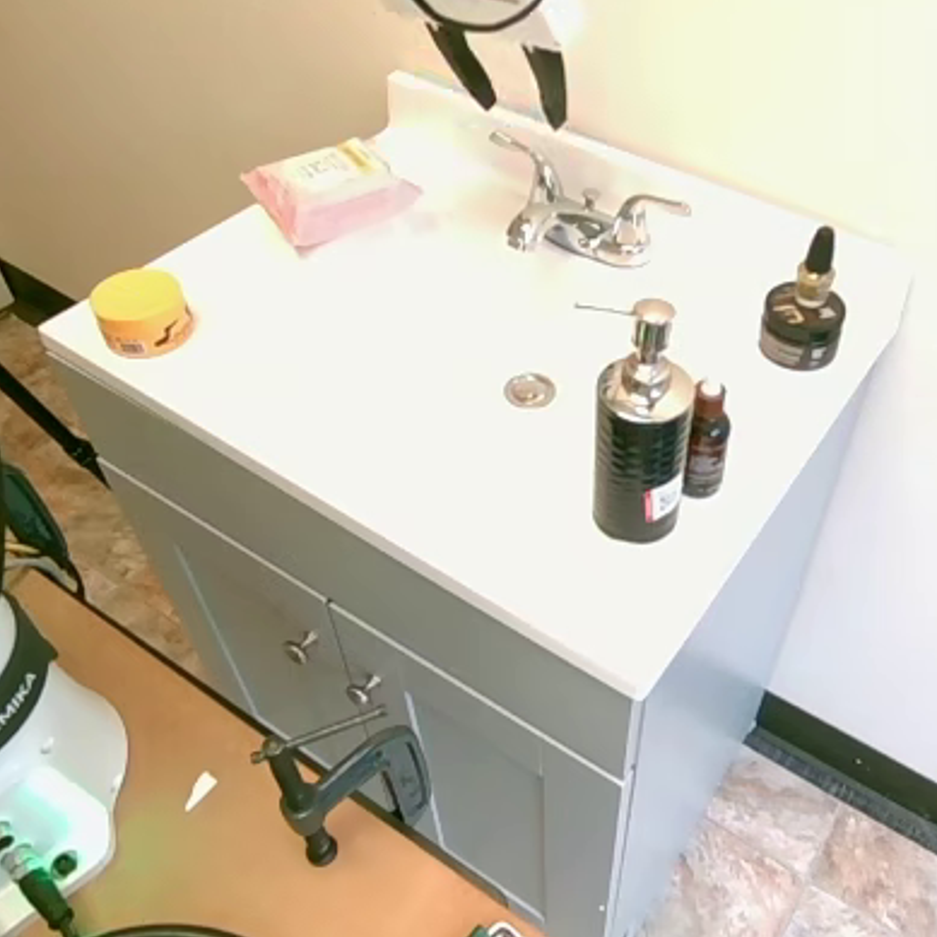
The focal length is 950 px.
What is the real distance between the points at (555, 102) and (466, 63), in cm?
9.4
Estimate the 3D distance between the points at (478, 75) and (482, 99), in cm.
2.2
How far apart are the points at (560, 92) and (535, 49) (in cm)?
5.7
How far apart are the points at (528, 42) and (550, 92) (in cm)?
5.1
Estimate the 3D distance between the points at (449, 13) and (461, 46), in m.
0.053
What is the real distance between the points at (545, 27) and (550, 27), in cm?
0.6
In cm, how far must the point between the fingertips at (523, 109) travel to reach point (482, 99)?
4.1
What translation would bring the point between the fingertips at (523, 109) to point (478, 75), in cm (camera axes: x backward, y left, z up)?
0.5, 4.0, 2.8
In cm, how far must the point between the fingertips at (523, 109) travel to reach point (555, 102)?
5.8
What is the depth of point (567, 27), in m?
0.707
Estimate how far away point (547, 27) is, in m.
0.700
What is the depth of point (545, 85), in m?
0.778
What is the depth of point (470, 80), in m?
0.840
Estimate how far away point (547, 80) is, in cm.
77.6
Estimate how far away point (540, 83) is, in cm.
78.0
